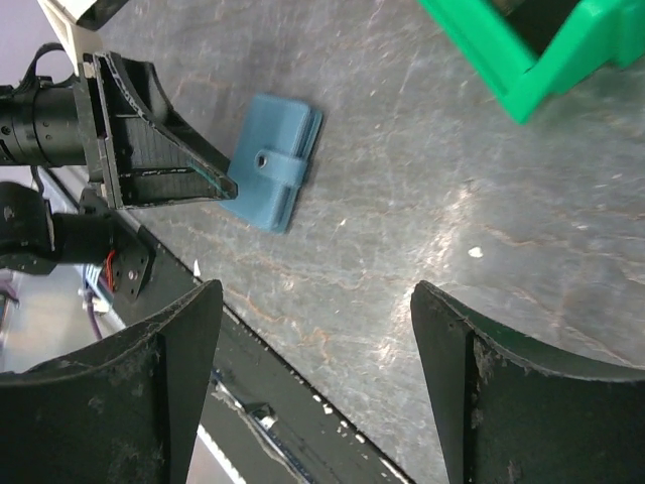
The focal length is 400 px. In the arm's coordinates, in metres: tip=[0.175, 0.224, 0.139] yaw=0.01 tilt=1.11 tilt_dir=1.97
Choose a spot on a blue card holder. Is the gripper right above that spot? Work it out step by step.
Blue card holder: pixel (269, 163)
Where the gripper would land: (437, 285)
Error right in the image ~ -0.124 m
Error up in the image ~ 0.095 m
Image right, in the arm's axes = (cos(yaw), sin(yaw)) = (cos(0.01), sin(0.01)) = (1.000, 0.010)
Image up, in the arm's axes = (-sin(yaw), cos(yaw)) = (-0.010, 1.000)
Move = error right * image right + error up * image up = -0.124 * (1.000, 0.010) + 0.095 * (-0.010, 1.000) = (-0.125, 0.094) m
New position = tip + move = (0.175, 0.224) + (-0.125, 0.094) = (0.050, 0.318) m
Distance to move = sqrt((-0.125)**2 + 0.094**2) = 0.156 m
Lined up (within 0.02 m)? 0.156 >= 0.02, so no
